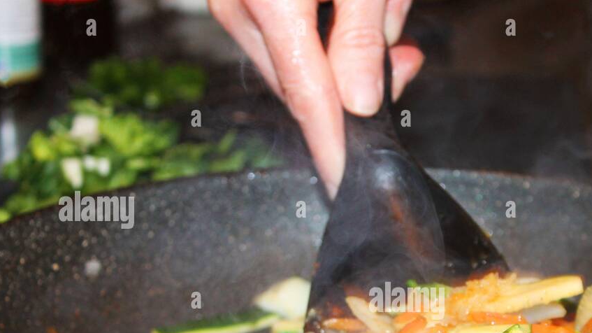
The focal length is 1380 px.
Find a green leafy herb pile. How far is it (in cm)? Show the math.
Pixel: (121, 139)
Opposite edges: (4, 169), (258, 139)
Apparent span = √((258 - 4)² + (169 - 139)²) = 256 px
Real span ≈ 12.8 cm
Depth = focal length · real span / apparent span = 1380 · 12.8 / 256 = 69.0 cm
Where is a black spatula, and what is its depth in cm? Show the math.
Pixel: (391, 222)
Opposite edges: (388, 60), (391, 284)
Apparent span = √((391 - 388)² + (284 - 60)²) = 224 px
Real span ≈ 8.2 cm
Depth = focal length · real span / apparent span = 1380 · 8.2 / 224 = 50.5 cm
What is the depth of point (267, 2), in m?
0.49
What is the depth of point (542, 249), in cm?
55.6
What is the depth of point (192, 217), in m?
0.55
